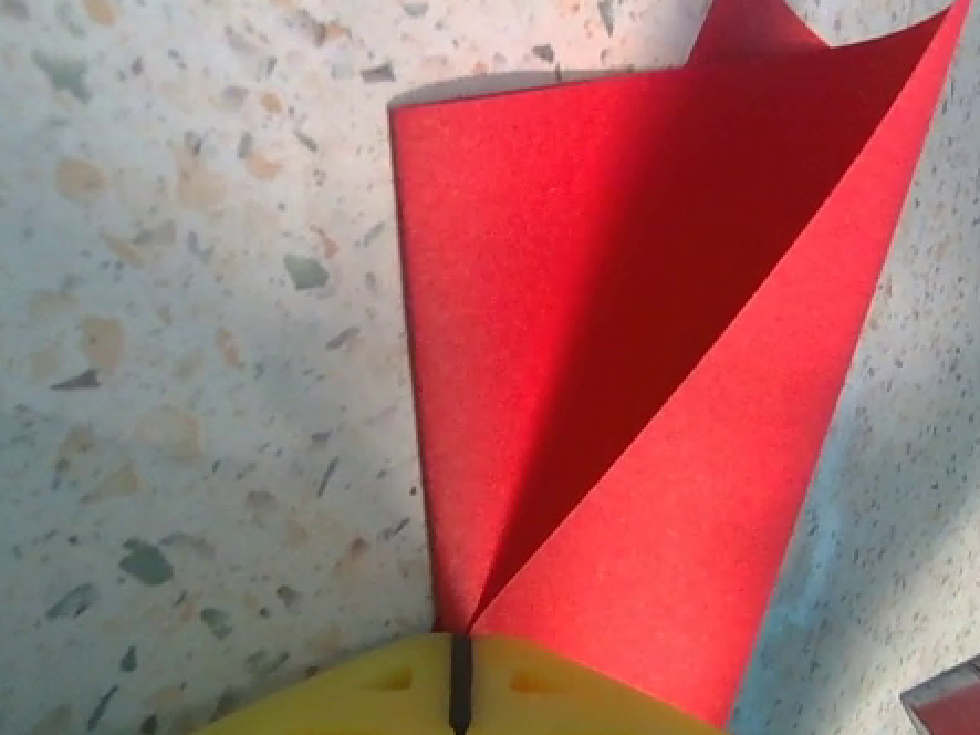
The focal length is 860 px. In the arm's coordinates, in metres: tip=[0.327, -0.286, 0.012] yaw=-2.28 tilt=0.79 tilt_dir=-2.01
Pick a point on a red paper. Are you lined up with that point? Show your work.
Red paper: at (644, 253)
Spot straight below the gripper: (442, 667)
Offset right in the image ~ 0.023 m
Offset up in the image ~ 0.044 m
Image right, in the arm's axes = (cos(yaw), sin(yaw)) = (cos(-2.28), sin(-2.28)) = (-0.651, -0.759)
Image up, in the arm's axes = (-sin(yaw), cos(yaw)) = (0.759, -0.651)
Move = offset right * image right + offset up * image up = 0.023 * (-0.651, -0.759) + 0.044 * (0.759, -0.651) = (0.018, -0.046) m
Goal = tip + move = (0.327, -0.286) + (0.018, -0.046) = (0.345, -0.332) m
Distance to move = sqrt(0.018**2 + (-0.046)**2) = 0.049 m
Lined up (within 0.02 m)? 0.049 >= 0.02, so no
